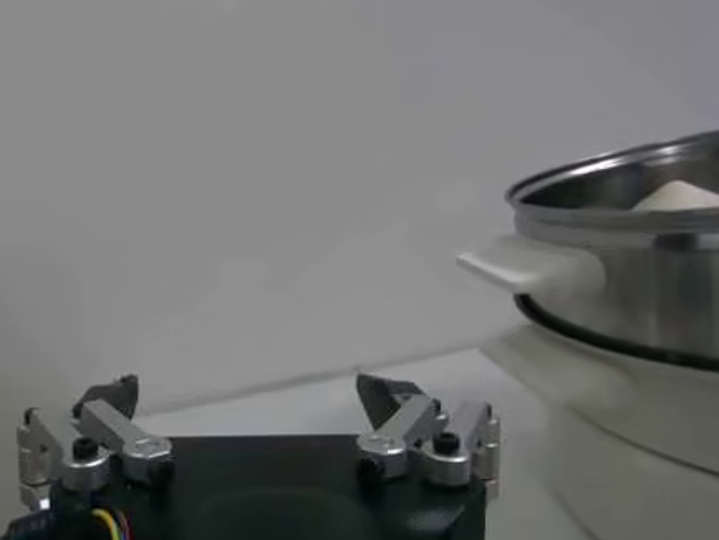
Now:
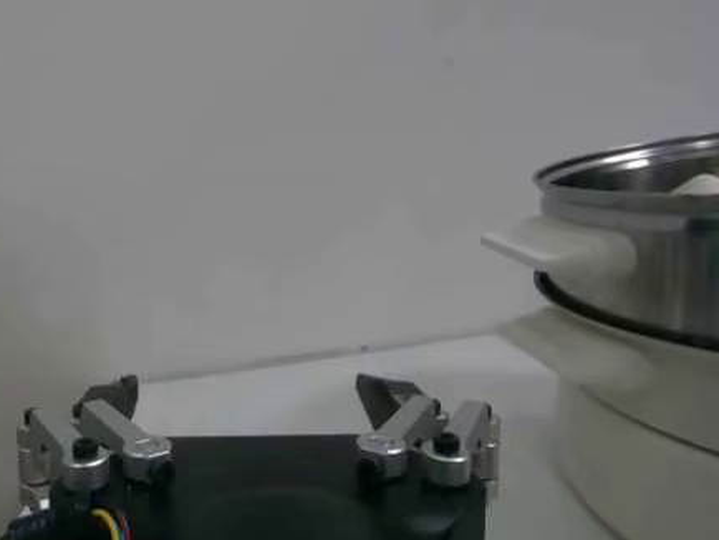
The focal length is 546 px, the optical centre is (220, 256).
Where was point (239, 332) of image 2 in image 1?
[231, 359]
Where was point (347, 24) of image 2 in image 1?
[318, 48]
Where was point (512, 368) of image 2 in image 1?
[506, 381]
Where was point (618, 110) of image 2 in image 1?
[592, 117]
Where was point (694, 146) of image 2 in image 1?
[664, 152]
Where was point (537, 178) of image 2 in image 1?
[509, 195]
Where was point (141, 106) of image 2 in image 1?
[120, 140]
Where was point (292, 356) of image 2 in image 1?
[286, 381]
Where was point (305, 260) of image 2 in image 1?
[293, 284]
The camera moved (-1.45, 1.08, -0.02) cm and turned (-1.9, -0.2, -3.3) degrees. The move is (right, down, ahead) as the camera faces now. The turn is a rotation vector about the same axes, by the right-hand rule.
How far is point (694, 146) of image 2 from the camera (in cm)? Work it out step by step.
Same point in image 1: (664, 152)
Lens distortion: too large to triangulate
Estimated depth ≈ 41.1 cm
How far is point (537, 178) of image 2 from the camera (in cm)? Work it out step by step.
Same point in image 1: (509, 195)
Lens distortion: small
Corrected for the turn = (509, 195) rotated by (1.9, 0.2, 3.3) degrees = (516, 193)
Disparity in x = 516 − 537 = -21 px
Pixels from centre = 516 − 220 = 296 px
Depth = (focal length × move right − pixels from centre × move ahead) ÷ disparity = (546 × (-1.45) − 296 × (-0.02)) ÷ (-21) = (-791.7 − (-5.92)) ÷ (-21) = -785.78 ÷ (-21) = 37.4 cm
